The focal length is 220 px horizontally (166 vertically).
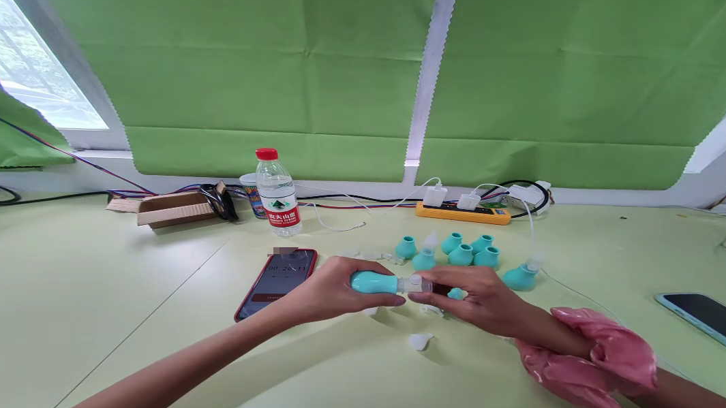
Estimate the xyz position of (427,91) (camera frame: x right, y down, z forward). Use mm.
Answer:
(139, -318, 499)

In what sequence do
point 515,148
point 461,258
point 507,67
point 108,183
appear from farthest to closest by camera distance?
point 108,183
point 515,148
point 507,67
point 461,258

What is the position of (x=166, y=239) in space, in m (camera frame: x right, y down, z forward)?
(-0.407, 0.097, 0.443)

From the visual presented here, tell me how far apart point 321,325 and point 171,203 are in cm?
48.9

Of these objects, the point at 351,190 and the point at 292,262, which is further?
the point at 351,190

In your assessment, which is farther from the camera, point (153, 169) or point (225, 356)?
point (153, 169)

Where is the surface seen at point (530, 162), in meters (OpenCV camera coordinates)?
(0.415, -0.134, 0.550)

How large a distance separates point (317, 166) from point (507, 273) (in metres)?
0.51

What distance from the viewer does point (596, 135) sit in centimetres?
50.7

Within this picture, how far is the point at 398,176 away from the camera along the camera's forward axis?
584mm

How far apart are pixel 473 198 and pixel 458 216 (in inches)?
2.72

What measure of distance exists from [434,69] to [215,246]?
64.1 cm

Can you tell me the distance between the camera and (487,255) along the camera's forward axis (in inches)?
13.68

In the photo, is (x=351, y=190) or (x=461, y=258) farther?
(x=351, y=190)

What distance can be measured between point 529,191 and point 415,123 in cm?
36.9

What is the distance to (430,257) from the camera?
33.8 centimetres

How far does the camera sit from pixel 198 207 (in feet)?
1.59

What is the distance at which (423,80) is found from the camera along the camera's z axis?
0.49 metres

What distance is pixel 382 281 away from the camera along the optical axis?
196 mm

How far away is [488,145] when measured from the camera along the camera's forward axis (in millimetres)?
534

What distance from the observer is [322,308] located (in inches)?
6.62

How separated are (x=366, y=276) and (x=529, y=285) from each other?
283 mm

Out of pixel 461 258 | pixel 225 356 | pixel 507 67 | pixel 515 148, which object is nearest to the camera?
pixel 225 356
